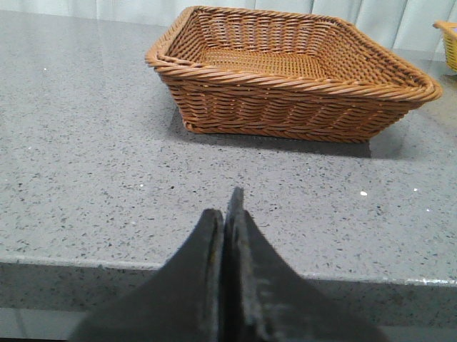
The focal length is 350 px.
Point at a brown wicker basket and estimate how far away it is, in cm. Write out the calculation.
Position in the image: (285, 79)
Edge pixels: (149, 66), (438, 84)
Size in pixels = sqrt((438 - 149)^2 + (84 - 66)^2) = 290 px
Actual size ≈ 23.0 cm
Depth = focal length * actual size / size in pixels = 350 * 23.0 / 290 = 27.8 cm
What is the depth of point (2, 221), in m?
0.201
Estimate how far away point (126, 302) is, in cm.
6.4
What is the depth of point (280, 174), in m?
0.269
